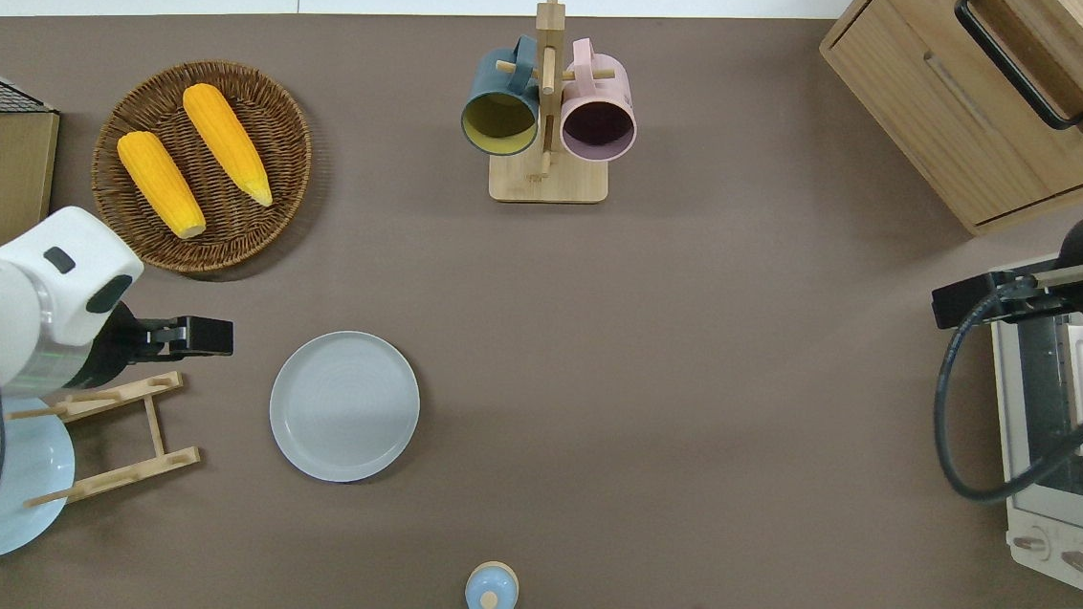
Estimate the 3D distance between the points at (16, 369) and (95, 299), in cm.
5.7
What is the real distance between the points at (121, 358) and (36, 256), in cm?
9.8
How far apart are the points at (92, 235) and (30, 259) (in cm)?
3.7
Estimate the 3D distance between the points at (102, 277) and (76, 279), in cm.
1.5
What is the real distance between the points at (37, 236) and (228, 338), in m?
0.17
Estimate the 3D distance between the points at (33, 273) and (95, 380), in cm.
9.9
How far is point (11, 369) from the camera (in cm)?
39.4
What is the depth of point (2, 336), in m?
0.38
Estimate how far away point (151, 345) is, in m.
0.52
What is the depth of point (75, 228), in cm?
43.9
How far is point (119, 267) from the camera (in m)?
0.44
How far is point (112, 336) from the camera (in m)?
0.48
